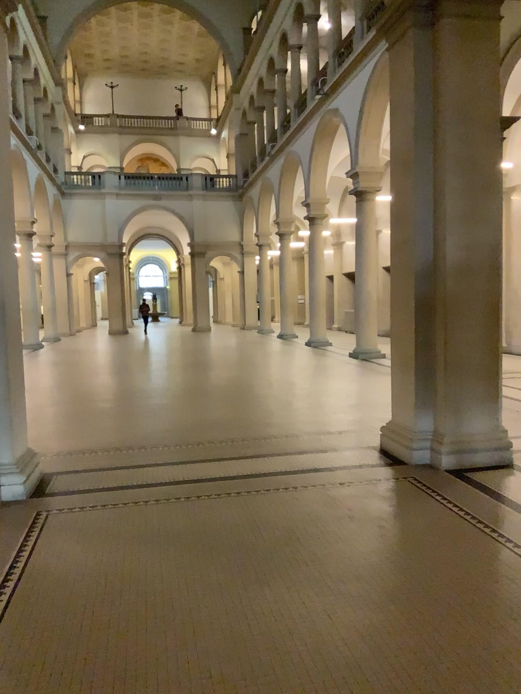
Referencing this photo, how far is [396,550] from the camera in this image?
3.49m

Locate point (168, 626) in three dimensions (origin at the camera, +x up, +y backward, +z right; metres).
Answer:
(-1.36, -2.74, -0.43)

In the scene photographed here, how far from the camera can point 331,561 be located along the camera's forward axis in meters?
3.37

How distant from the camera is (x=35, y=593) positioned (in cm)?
307

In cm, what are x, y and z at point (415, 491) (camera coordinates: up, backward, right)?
(-119, -452, 122)

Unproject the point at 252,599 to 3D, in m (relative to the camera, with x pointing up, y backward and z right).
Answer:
(-1.34, -2.97, -0.04)

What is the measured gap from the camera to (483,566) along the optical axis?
3.26m

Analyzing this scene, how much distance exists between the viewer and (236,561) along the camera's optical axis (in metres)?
3.41

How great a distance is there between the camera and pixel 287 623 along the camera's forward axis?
274cm

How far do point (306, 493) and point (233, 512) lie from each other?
0.67 meters

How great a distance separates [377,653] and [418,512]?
171cm

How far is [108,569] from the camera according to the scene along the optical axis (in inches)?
131

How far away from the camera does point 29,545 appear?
3654mm

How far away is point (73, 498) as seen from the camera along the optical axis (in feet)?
14.6
